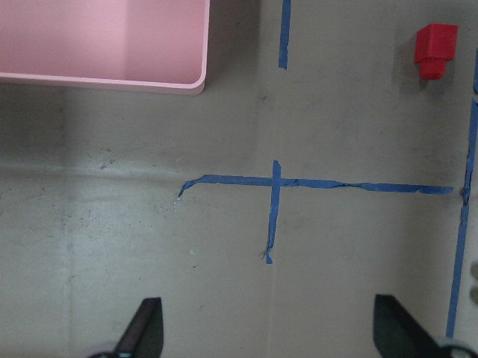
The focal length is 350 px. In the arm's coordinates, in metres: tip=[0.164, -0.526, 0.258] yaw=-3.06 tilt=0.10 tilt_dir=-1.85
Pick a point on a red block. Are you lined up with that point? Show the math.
Red block: pixel (435, 48)
Going straight down, the gripper lands at: (244, 222)
Gap right in the picture ≈ 0.215 m
Gap up in the picture ≈ 0.192 m
Picture right, in the arm's axes = (cos(yaw), sin(yaw)) = (cos(-3.06), sin(-3.06)) = (-0.997, -0.082)
Picture up, in the arm's axes = (-sin(yaw), cos(yaw)) = (0.082, -0.997)
Move = gap right × picture right + gap up × picture up = 0.215 × (-0.997, -0.082) + 0.192 × (0.082, -0.997) = (-0.199, -0.209) m
Target = tip + move = (0.164, -0.526) + (-0.199, -0.209) = (-0.035, -0.735) m
Length of the move = √((-0.199)² + (-0.209)²) = 0.289 m
Lined up (within 0.02 m)? 0.289 ≥ 0.02, so no
